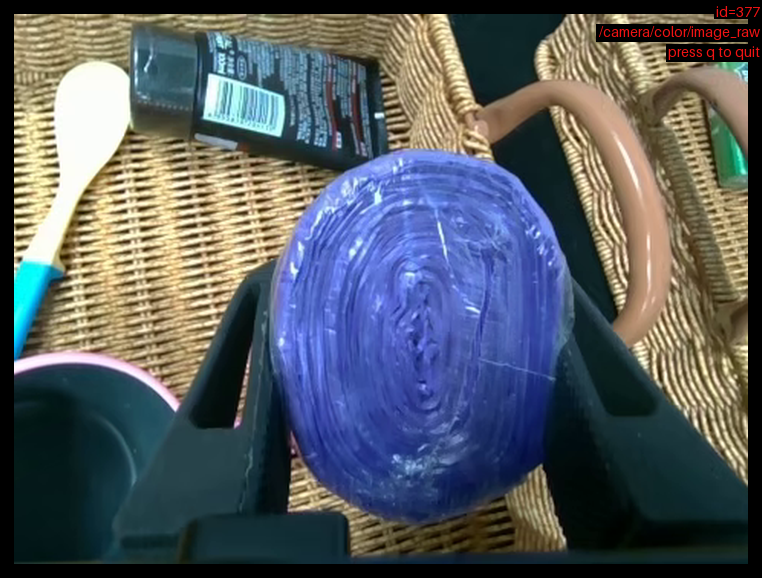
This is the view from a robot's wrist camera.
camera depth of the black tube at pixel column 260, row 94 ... 23.1 centimetres
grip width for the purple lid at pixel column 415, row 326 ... 5.1 centimetres
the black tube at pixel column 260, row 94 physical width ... 5.3 centimetres
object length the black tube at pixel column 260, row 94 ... 12.8 centimetres
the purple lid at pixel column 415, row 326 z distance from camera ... 8.4 centimetres
